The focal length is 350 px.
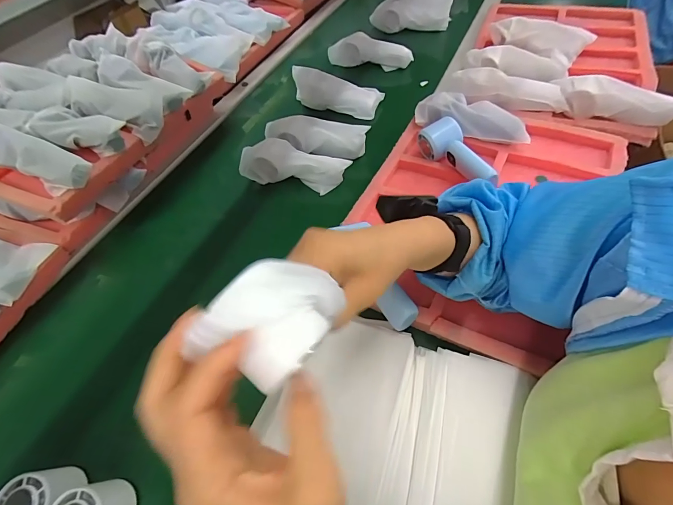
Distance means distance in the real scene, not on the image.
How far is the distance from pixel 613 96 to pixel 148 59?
0.826m

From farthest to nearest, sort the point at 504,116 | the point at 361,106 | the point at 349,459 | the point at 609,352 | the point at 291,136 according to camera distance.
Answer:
the point at 361,106 > the point at 291,136 > the point at 504,116 > the point at 349,459 > the point at 609,352

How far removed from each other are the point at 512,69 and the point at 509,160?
0.722 feet

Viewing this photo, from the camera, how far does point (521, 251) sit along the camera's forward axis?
0.324 meters

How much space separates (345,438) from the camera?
352 millimetres

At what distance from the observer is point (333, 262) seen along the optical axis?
0.252 meters

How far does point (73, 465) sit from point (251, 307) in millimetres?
378

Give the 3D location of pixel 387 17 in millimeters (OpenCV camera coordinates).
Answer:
(130, -599, 885)

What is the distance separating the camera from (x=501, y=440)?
1.154ft

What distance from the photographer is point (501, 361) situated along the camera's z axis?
38.3 centimetres

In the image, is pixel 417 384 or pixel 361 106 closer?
pixel 417 384

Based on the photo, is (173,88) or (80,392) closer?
(80,392)

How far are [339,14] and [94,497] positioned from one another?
1212mm

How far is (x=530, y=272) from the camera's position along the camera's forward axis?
31.6cm

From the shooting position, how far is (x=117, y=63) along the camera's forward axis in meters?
0.633

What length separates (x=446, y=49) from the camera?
3.041ft

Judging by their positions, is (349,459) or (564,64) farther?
(564,64)

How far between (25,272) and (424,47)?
0.985 metres

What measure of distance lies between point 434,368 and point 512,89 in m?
0.519

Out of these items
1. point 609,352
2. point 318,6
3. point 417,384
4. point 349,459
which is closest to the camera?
point 609,352

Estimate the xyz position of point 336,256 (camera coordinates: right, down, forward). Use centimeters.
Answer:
(0.0, 0.3, 25.1)

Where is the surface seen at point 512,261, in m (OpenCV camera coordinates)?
(0.168, 0.009, 0.332)

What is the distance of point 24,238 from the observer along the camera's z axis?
55.9 centimetres
